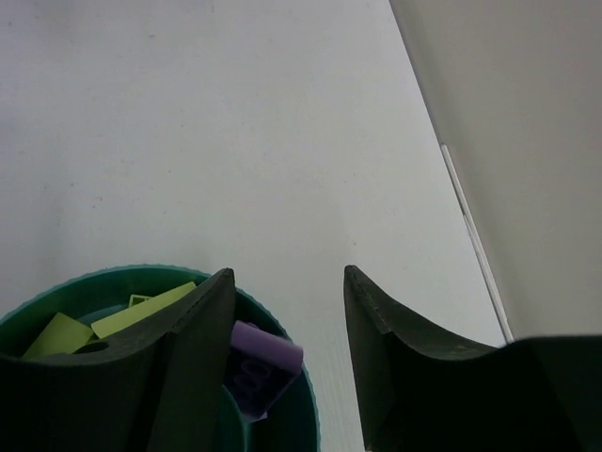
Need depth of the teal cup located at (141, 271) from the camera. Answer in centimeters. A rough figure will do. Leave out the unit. 17
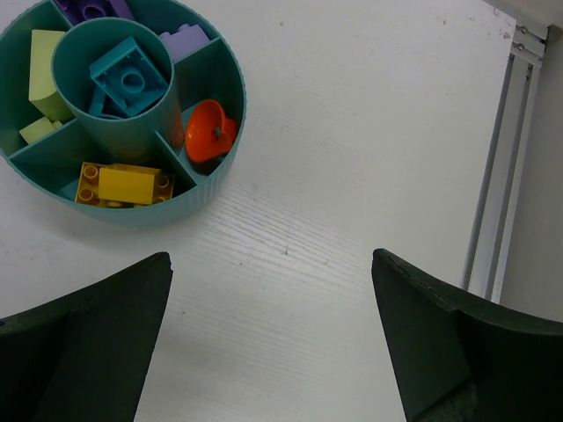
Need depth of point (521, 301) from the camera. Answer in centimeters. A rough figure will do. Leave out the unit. 36
